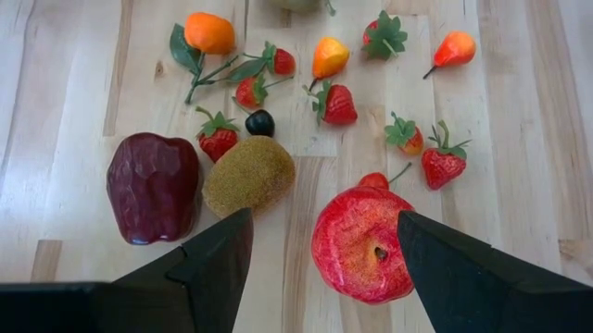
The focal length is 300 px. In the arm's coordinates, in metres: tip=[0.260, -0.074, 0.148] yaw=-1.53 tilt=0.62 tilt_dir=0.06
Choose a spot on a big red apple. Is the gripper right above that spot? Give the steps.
Big red apple: pixel (363, 244)
Going straight down, the gripper lands at: (317, 236)
Gap right in the picture ≈ 0.027 m
Gap up in the picture ≈ -0.006 m
Picture right, in the arm's axes = (cos(yaw), sin(yaw)) = (cos(-1.53), sin(-1.53)) = (0.041, -0.999)
Picture up, in the arm's axes = (-sin(yaw), cos(yaw)) = (0.999, 0.041)
Move = gap right × picture right + gap up × picture up = 0.027 × (0.041, -0.999) + (-0.006) × (0.999, 0.041) = (-0.005, -0.027) m
New position = tip + move = (0.260, -0.074) + (-0.005, -0.027) = (0.255, -0.101) m
Distance to move = √((-0.005)² + (-0.027)²) = 0.027 m
Lined up (within 0.02 m)? 0.027 ≥ 0.02, so no
